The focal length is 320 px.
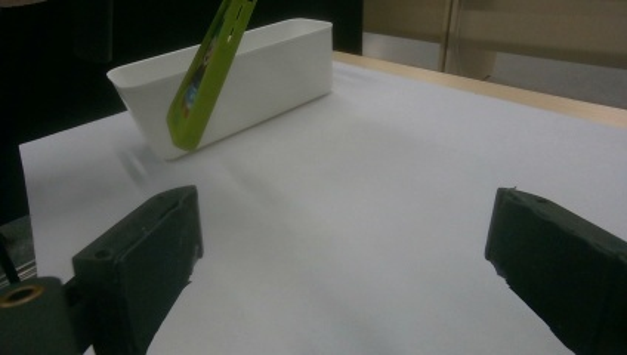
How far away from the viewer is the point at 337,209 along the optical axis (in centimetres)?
28.2

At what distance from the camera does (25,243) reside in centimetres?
120.3

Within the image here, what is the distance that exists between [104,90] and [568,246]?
3.205 ft

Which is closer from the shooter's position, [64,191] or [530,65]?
[64,191]

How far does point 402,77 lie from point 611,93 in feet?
6.400

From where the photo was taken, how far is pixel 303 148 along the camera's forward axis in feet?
1.204

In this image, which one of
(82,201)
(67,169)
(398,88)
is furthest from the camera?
(398,88)

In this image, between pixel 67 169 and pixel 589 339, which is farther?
pixel 67 169

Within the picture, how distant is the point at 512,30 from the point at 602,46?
331mm

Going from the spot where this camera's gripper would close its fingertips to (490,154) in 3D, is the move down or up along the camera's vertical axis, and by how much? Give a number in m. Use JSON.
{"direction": "up", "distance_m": 0.029}

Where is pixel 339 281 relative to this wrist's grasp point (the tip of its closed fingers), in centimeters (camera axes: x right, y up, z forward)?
(0.9, -6.6, 11.1)

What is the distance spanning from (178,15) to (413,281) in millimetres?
849

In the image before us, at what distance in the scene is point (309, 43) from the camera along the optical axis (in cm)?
41.3

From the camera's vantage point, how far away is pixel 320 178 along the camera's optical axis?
319 millimetres

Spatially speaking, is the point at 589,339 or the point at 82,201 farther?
the point at 82,201

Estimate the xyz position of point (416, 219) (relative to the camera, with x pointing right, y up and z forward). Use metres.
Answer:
(0.084, -0.035, 0.262)

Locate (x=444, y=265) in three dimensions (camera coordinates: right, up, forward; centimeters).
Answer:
(9.2, -6.2, 22.4)

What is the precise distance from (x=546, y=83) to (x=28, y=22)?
237.6cm

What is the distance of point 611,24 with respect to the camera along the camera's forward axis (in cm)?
120.1

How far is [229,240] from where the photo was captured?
0.871 ft

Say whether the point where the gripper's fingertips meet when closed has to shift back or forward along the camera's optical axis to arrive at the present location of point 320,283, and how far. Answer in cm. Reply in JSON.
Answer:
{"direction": "forward", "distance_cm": 11.1}

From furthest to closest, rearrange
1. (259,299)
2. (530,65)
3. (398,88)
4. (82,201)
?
(530,65) → (398,88) → (82,201) → (259,299)

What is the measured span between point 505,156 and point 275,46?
10.97 inches

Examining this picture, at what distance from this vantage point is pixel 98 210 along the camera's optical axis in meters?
0.315

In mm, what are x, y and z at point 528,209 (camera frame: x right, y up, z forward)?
(52, -8, 78)

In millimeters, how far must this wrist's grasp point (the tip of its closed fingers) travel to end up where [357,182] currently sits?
198

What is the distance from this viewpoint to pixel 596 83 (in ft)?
6.067
